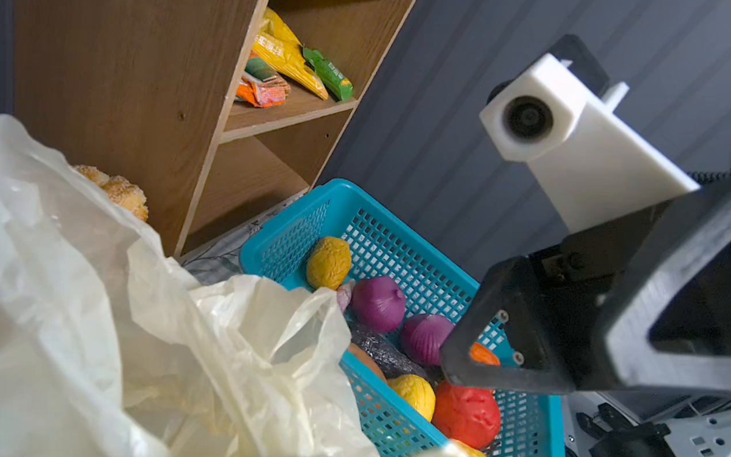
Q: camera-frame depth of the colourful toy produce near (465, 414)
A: 41.7 cm
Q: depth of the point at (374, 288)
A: 49.6 cm
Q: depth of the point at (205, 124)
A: 31.4 cm
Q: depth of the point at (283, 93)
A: 42.6 cm
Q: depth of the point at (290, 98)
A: 45.4 cm
